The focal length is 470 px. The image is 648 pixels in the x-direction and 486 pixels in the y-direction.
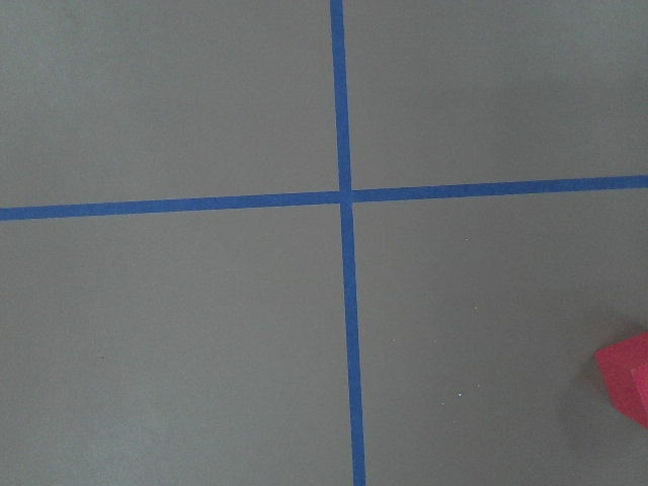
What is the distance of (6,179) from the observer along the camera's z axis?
0.39 meters

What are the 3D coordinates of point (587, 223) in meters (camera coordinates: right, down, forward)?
(0.210, -0.017, 0.374)

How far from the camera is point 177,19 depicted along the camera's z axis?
37.7 cm

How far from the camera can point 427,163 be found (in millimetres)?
376

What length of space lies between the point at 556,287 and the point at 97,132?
39.1cm

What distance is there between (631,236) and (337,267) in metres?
0.23

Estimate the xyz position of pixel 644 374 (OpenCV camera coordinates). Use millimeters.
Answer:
(224, 90, 327)

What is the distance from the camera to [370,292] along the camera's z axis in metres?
0.38

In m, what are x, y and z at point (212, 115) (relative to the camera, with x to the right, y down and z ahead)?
(-0.090, -0.104, 0.379)

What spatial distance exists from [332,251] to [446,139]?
12.7 cm

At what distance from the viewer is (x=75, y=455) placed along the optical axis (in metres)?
0.39

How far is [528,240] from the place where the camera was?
37.6cm

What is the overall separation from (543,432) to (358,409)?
0.495 ft

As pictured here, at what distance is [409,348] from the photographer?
38.2cm

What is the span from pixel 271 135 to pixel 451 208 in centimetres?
15.5

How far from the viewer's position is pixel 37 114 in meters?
0.38

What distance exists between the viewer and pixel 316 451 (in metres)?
0.39

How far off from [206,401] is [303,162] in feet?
0.69
